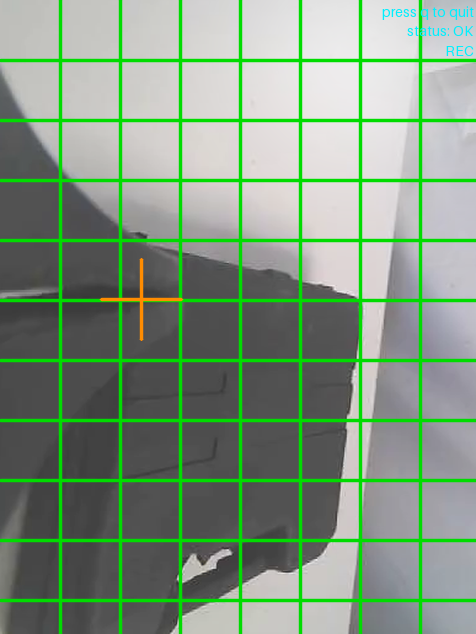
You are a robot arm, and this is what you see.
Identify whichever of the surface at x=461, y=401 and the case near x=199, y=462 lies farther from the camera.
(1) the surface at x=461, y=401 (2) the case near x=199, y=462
1
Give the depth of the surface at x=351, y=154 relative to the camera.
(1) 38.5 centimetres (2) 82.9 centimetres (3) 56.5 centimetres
3
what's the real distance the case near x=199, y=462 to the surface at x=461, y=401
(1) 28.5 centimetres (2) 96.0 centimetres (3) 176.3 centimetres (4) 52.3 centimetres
4
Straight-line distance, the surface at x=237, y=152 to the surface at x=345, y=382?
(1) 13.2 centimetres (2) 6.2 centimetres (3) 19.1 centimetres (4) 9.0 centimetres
3
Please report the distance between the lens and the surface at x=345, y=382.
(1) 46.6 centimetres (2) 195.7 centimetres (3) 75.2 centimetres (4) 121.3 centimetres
1
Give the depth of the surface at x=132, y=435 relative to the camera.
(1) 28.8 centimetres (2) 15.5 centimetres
1
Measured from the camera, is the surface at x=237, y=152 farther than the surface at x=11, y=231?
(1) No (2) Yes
2
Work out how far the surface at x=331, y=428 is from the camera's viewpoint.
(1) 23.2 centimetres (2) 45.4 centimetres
2
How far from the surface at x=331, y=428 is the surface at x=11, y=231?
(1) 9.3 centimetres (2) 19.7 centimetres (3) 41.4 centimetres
3
